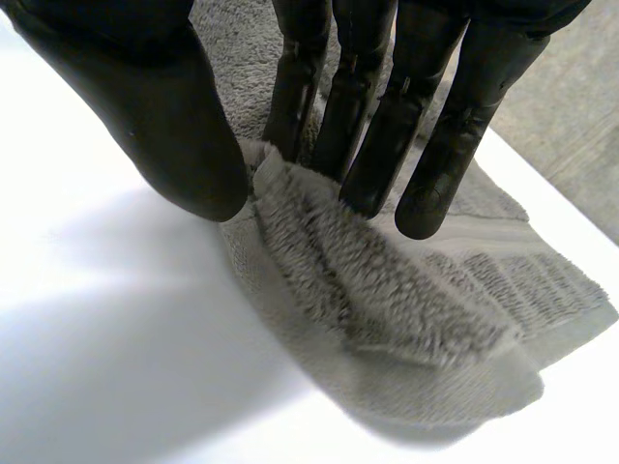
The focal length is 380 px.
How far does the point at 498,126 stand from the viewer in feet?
2.270

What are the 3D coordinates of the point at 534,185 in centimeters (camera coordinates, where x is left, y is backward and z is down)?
(-35.9, -59.4, -6.9)

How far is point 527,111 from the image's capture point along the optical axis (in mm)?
657

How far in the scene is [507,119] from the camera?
26.86 inches

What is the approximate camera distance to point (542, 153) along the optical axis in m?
0.642

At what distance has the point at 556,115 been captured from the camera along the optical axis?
625 mm

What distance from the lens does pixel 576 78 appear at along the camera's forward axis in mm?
604

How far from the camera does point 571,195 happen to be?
61.2 cm

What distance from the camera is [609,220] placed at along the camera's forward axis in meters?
0.576

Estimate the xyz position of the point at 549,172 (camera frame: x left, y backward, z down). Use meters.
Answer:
(-0.409, -0.634, -0.095)

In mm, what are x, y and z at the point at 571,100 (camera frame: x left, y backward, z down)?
(-429, -610, -209)

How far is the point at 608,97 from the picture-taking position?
57.5 centimetres
